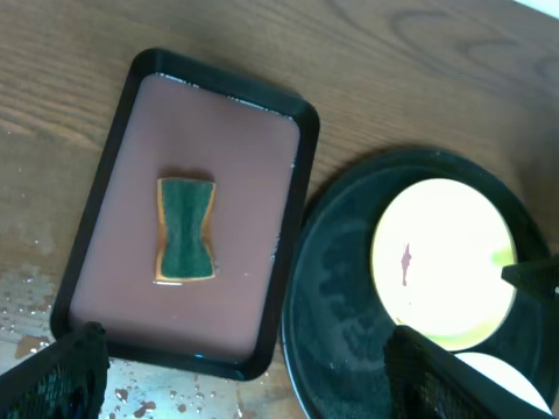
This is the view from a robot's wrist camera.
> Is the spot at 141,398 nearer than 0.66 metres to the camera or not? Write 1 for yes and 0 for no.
1
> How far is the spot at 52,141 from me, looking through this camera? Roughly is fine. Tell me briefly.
Around 0.33 metres.
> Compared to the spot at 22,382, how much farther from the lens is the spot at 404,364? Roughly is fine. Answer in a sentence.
The spot at 404,364 is farther by 0.03 metres.
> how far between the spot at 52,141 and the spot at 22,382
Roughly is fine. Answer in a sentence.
I'd say 0.33 metres.
